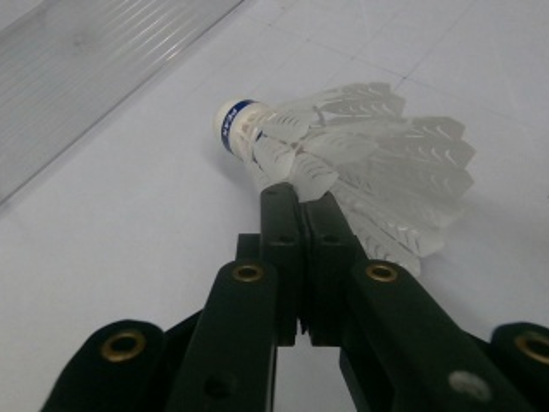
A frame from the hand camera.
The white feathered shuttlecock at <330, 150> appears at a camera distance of 11.9 centimeters.
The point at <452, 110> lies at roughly 16.9 centimeters from the camera.
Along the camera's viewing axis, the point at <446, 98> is 17.3 centimeters out.
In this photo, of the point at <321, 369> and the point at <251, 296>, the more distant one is the point at <321, 369>.
